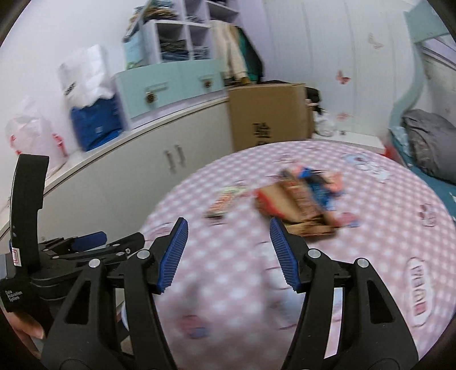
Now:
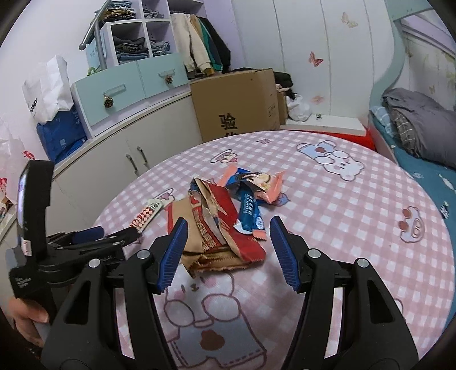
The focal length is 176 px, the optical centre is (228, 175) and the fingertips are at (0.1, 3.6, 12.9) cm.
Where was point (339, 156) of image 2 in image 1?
[373, 165]
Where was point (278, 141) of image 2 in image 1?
[325, 150]
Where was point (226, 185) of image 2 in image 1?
[300, 178]
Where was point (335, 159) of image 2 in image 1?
[370, 167]
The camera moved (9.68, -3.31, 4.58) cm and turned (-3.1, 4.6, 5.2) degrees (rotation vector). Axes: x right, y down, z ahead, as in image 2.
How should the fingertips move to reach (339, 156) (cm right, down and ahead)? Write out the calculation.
In image 1: (373, 165)
Lens distortion: too large to triangulate
Estimated depth ~ 27.0 cm
Right of the camera ~ 19.9 cm
Down from the camera ~ -3.4 cm
From the fingertips = (right, down, depth) - fingertips = (19.9, -3.4, 27.0) - (0.1, 3.6, 12.9) = (19.8, -7.0, 14.1) cm
Between the fingers? no
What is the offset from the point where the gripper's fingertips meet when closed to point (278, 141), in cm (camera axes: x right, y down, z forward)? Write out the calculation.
In image 1: (325, 150)
Lens distortion: too large to triangulate
Estimated depth ~ 35.4 cm
Right of the camera ~ 10.3 cm
Down from the camera ~ -7.1 cm
From the fingertips = (right, down, depth) - fingertips = (10.3, -7.1, 35.4) - (0.1, 3.6, 12.9) = (10.2, -10.7, 22.5) cm
Between the fingers? no
